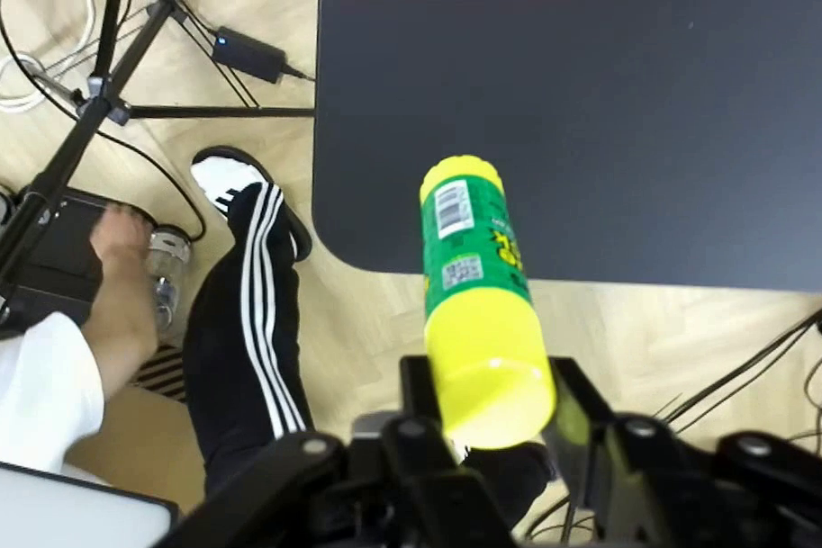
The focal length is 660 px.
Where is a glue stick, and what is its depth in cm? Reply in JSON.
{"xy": [495, 388], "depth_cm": 15.1}
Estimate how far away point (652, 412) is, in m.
1.819
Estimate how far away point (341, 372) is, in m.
1.651
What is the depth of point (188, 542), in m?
0.094
